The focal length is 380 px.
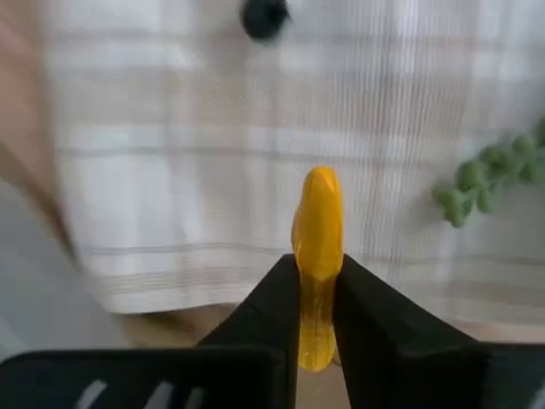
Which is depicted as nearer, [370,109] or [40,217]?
[370,109]

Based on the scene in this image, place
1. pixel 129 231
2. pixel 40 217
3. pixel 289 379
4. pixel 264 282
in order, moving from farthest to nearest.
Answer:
pixel 40 217
pixel 129 231
pixel 264 282
pixel 289 379

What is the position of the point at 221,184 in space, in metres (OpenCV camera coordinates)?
(-0.019, -0.007, 0.139)

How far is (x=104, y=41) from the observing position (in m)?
0.12

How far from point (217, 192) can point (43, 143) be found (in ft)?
0.27

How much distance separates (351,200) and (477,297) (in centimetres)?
6.9

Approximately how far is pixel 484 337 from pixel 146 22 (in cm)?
20.1

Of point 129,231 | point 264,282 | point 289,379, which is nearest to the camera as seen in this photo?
point 289,379

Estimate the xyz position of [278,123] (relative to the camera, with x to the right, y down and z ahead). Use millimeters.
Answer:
(2, -29, 132)

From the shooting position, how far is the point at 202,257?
0.15m

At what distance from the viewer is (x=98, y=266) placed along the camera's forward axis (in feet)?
0.49

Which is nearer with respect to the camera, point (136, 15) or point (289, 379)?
point (289, 379)

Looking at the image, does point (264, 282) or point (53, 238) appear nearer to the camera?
point (264, 282)

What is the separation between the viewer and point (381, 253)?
0.14 metres

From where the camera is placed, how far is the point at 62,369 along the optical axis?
0.04 m

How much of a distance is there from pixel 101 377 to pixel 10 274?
0.600 ft

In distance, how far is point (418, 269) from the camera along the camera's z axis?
0.15 meters

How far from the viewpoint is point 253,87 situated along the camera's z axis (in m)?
0.13

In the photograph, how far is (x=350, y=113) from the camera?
13.1cm

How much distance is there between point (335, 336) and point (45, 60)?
0.13 metres

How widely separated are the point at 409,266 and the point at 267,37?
99mm

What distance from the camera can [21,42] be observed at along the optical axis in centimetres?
14.9

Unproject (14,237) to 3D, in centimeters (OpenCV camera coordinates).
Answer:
(-11.8, 1.5, 17.3)
